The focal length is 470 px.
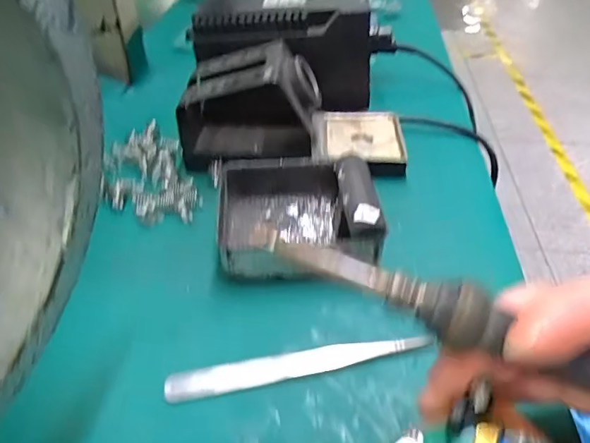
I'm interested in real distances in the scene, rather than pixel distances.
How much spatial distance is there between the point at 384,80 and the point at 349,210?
240 millimetres

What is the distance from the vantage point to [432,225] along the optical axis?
16.68 inches

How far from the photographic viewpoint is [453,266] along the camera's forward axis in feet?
1.429

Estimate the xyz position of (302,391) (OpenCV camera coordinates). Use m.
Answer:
(0.003, 0.078, 0.216)

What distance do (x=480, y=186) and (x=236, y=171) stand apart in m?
0.217

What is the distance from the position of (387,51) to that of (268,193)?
0.225m

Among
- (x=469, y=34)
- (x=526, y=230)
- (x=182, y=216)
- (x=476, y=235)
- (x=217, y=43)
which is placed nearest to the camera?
(x=182, y=216)

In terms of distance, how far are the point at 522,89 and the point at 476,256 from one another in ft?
6.164

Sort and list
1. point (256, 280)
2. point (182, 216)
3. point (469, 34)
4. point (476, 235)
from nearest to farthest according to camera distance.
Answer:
point (256, 280)
point (182, 216)
point (476, 235)
point (469, 34)

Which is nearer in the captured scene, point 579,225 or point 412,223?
point 412,223

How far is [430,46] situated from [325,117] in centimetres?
46.9

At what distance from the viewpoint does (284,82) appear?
0.308 meters

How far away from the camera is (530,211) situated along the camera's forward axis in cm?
142.3

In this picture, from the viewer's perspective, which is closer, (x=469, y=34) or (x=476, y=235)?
(x=476, y=235)

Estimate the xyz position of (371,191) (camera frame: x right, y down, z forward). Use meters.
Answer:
(0.044, -0.017, 0.271)

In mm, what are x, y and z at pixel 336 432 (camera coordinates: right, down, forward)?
(18, 90, 202)

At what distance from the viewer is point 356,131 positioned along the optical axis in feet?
1.227

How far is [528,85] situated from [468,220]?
194.3 cm

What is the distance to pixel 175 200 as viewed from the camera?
308 mm

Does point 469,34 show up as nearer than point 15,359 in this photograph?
No

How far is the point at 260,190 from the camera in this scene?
0.316 m

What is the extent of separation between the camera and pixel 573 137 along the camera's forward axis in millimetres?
1756

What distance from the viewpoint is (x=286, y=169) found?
307 millimetres
